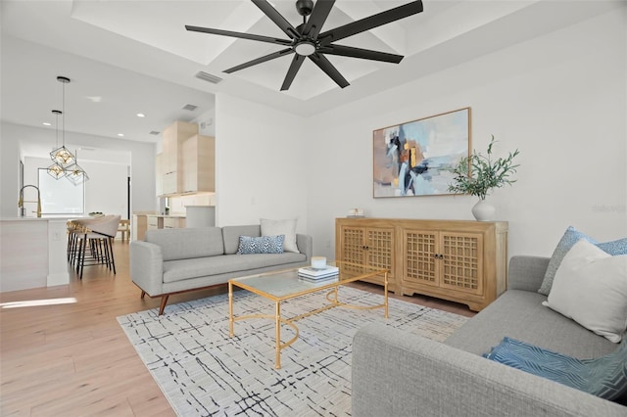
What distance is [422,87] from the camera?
12.1 feet

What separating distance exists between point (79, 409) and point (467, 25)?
4.03 m

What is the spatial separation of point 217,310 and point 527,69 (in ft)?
12.8

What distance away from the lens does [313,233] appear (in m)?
5.31

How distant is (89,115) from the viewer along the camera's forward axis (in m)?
6.04

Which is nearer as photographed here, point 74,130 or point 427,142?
point 427,142

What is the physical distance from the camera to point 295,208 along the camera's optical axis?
525cm

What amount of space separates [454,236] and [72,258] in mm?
6496

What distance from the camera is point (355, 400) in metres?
0.88

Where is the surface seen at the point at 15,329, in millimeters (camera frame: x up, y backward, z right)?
(-1024, -2463, -2526)

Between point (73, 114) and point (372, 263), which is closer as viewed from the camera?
point (372, 263)

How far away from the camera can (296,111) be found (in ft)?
16.7

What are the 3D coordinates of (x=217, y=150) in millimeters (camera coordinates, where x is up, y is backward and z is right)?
(863, -4305, -1414)

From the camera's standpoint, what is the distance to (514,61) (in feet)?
9.73

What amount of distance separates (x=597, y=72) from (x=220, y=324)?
13.0 ft

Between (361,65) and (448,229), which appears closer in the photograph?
(448,229)

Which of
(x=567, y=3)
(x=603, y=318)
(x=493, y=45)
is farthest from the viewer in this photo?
(x=493, y=45)

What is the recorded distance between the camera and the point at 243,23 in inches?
112

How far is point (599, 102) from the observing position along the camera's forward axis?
2533 mm

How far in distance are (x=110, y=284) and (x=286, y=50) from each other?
381 centimetres

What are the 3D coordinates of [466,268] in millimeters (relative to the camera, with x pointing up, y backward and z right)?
(-602, -2904, 1531)

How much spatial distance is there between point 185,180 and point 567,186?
5.69 m

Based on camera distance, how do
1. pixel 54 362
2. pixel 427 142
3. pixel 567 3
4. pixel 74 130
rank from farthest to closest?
pixel 74 130 > pixel 427 142 > pixel 567 3 > pixel 54 362
